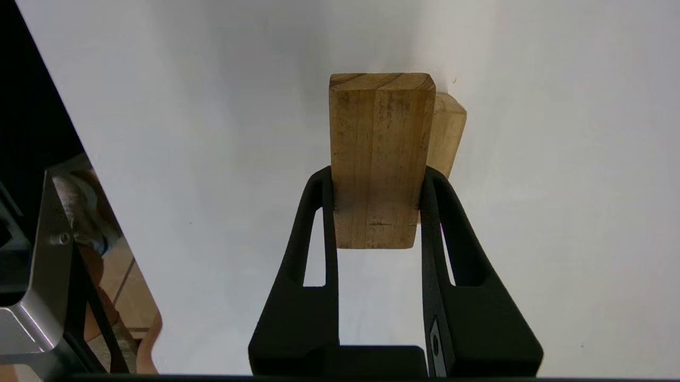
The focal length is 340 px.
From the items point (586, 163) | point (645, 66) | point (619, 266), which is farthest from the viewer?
point (619, 266)

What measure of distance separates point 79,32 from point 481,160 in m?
0.237

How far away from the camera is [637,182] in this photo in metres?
0.243

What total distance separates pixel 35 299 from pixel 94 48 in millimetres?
167

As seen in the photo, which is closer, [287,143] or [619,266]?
[287,143]

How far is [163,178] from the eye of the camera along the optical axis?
0.723ft

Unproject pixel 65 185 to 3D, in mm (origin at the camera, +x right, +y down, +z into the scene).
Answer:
(-194, -5, 239)

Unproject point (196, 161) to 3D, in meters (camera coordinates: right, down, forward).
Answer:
(-0.091, -0.020, 0.216)

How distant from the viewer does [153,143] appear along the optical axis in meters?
0.208

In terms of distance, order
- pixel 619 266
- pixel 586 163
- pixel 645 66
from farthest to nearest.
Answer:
pixel 619 266, pixel 586 163, pixel 645 66

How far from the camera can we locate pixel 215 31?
18.1 centimetres

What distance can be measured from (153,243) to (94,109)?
99mm

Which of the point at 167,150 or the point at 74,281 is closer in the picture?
the point at 167,150

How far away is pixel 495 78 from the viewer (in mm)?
196

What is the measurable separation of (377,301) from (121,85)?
23.0 cm

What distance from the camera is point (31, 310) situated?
223mm

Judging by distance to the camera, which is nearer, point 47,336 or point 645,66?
point 645,66

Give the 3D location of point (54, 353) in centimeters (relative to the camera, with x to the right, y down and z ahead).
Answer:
(-20.9, 11.8, 24.9)

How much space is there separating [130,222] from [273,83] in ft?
0.457

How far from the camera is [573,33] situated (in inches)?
7.42

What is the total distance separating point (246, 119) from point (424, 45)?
4.36 inches

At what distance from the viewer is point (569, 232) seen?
0.260m

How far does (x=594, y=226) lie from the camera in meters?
0.260
